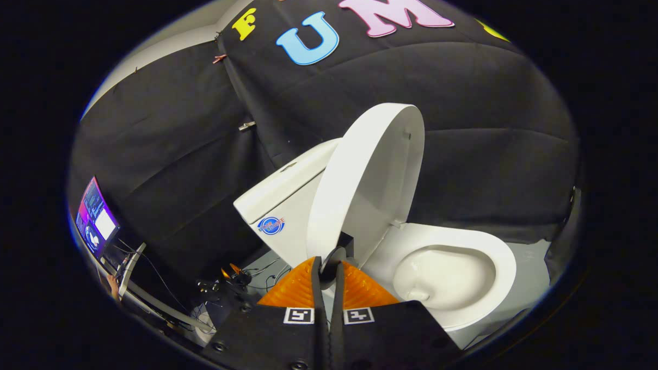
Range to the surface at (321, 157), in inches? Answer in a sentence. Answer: From the viewpoint of this photo, the surface at (321, 157) is 16.6 in away.
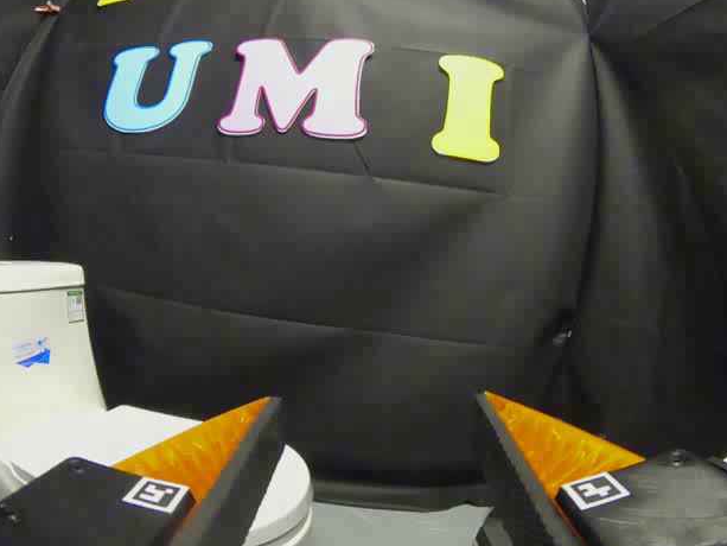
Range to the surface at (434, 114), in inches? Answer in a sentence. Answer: From the viewpoint of this photo, the surface at (434, 114) is 33.1 in away.
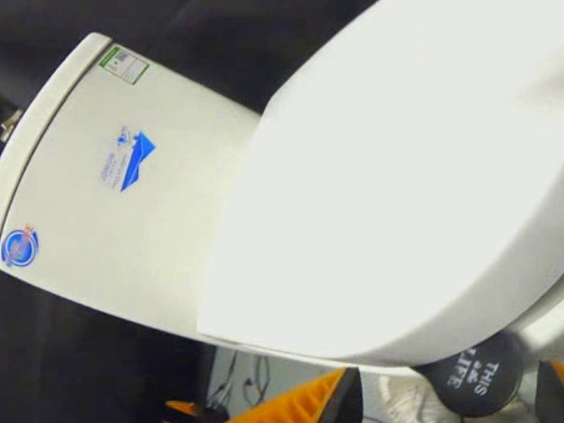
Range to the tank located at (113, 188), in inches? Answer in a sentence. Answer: From the viewpoint of this photo, the tank located at (113, 188) is 18.6 in away.
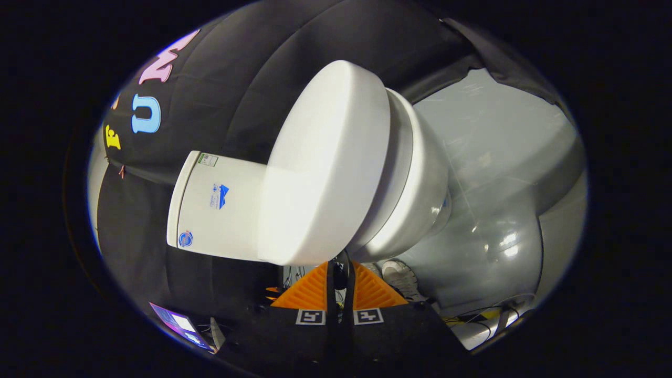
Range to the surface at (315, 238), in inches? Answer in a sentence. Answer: From the viewpoint of this photo, the surface at (315, 238) is 4.3 in away.
